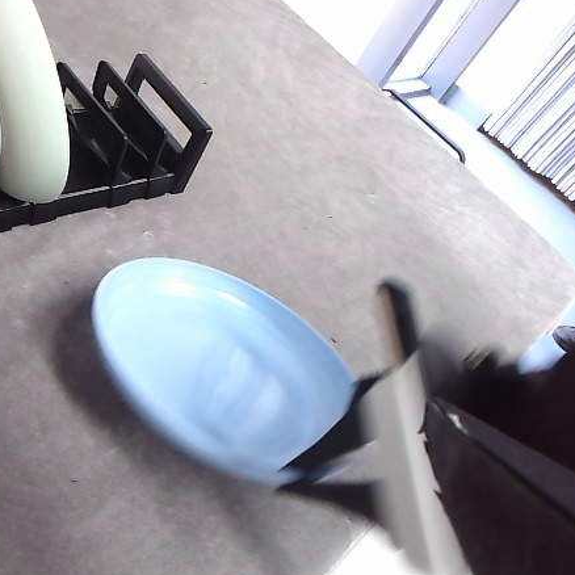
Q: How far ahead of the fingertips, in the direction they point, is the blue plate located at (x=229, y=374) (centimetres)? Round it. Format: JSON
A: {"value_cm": 30}
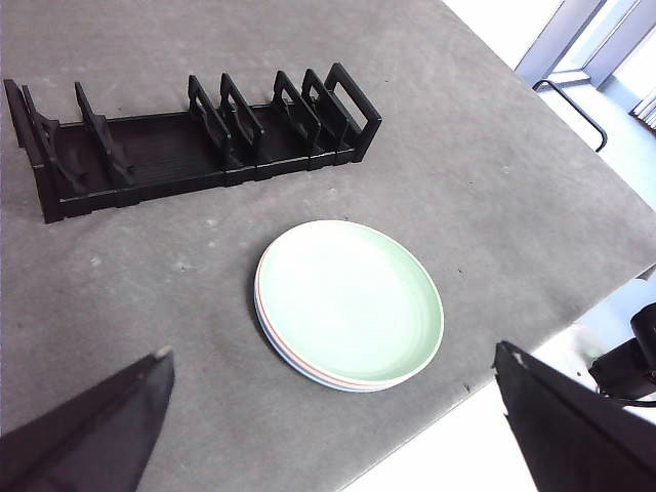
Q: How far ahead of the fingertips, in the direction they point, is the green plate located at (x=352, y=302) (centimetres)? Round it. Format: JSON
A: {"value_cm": 36}
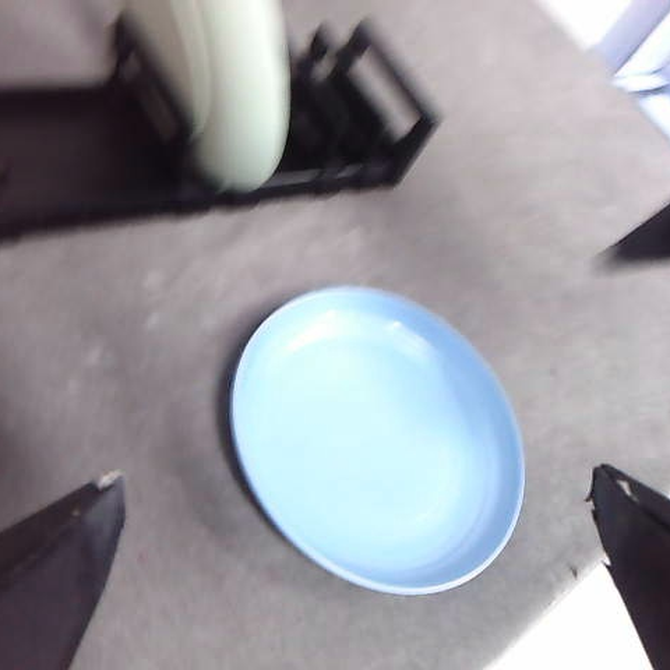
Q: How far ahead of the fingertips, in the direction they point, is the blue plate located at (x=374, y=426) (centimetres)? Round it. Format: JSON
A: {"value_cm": 26}
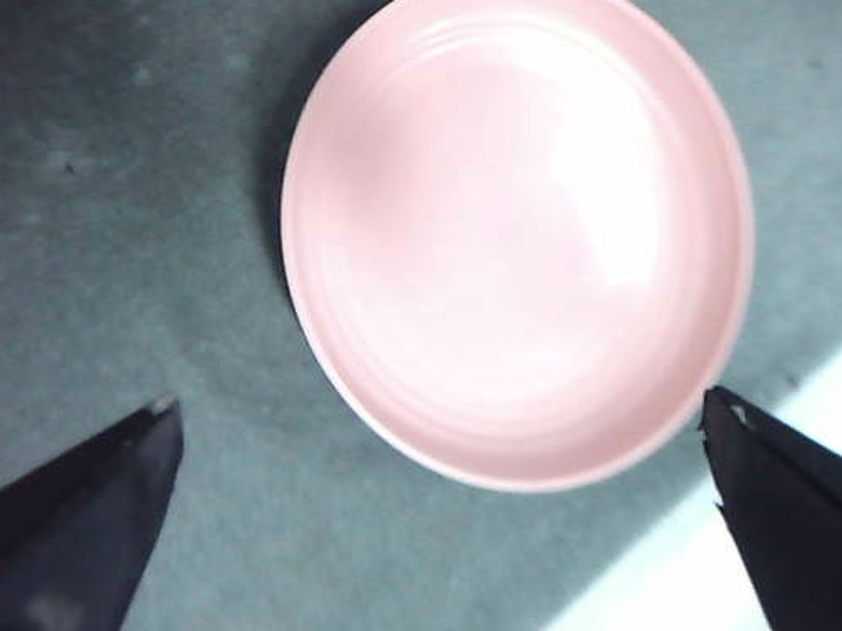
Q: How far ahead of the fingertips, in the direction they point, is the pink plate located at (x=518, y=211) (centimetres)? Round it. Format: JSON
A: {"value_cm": 20}
